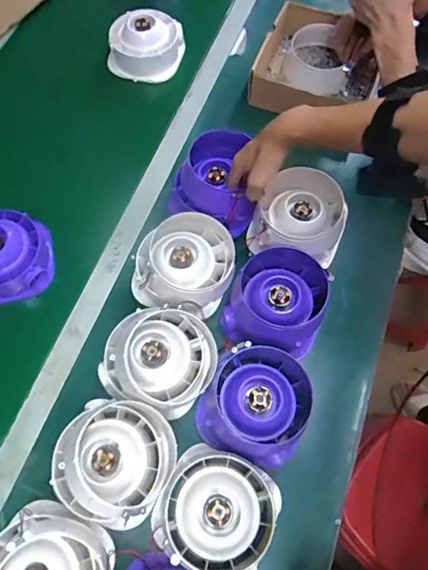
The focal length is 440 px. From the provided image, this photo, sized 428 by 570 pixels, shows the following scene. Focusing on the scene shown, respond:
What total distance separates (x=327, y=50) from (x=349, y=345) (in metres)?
0.576

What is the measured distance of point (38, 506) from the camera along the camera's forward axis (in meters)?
0.525

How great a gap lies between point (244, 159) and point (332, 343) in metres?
0.282

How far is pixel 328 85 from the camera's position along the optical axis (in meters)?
0.813

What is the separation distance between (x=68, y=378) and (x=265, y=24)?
77.5 cm

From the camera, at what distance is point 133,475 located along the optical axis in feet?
1.630

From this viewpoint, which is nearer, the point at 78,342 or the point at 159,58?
the point at 78,342

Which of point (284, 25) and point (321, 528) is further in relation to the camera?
point (284, 25)

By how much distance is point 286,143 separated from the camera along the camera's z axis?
1.681ft

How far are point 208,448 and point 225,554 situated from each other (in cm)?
12.0

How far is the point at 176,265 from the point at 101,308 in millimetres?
132

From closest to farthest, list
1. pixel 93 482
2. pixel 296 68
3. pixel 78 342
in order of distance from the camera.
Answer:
pixel 93 482, pixel 78 342, pixel 296 68

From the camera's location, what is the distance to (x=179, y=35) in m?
0.847

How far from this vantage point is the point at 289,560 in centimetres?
53.7

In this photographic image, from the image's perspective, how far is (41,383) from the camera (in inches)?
23.61

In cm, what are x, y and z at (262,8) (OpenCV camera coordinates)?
(9.8, -56.2, 90.0)

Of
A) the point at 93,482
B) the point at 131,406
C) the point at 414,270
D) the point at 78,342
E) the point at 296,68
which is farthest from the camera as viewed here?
the point at 414,270

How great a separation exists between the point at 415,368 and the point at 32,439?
1.173m

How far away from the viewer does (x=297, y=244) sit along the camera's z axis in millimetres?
625

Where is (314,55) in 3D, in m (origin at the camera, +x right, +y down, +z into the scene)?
(0.196, -0.447, 0.867)

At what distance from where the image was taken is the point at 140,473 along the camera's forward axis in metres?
0.501

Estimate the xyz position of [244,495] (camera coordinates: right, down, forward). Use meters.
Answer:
(0.035, 0.241, 0.496)

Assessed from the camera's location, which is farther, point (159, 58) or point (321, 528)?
point (159, 58)
